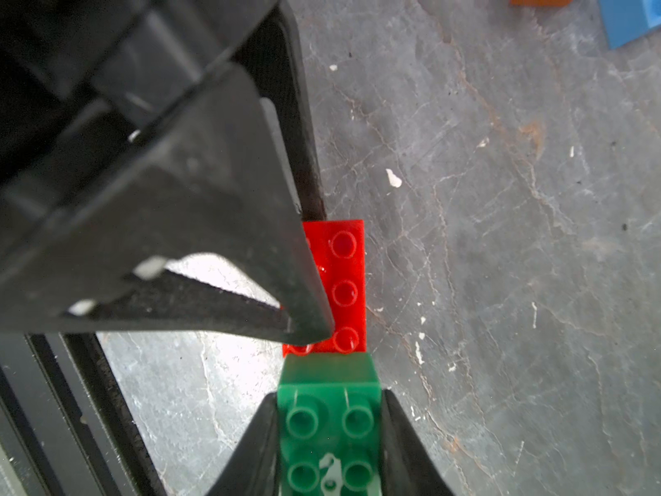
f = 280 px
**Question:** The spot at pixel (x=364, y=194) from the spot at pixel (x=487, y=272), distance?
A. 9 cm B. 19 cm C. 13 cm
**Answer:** A

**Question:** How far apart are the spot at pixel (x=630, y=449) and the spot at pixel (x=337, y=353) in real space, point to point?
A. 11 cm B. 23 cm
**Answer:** B

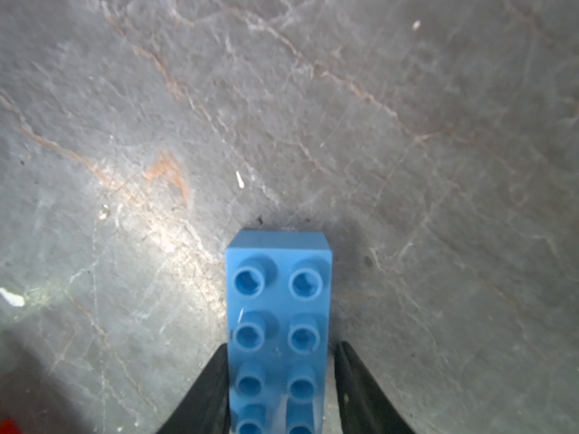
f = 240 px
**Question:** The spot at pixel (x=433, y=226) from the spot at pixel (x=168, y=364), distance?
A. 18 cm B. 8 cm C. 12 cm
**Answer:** C

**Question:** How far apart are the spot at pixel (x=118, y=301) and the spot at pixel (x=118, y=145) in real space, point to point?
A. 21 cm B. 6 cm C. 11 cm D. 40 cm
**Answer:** B

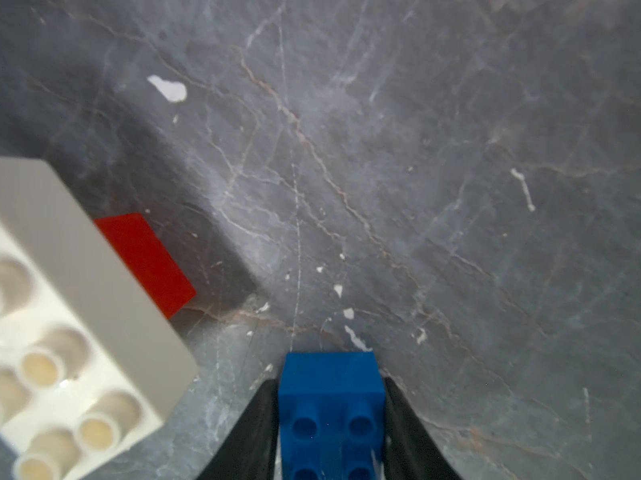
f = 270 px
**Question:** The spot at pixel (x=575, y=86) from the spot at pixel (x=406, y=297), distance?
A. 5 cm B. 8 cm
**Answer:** B

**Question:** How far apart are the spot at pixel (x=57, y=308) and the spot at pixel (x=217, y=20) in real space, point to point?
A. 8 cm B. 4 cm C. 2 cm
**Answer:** A

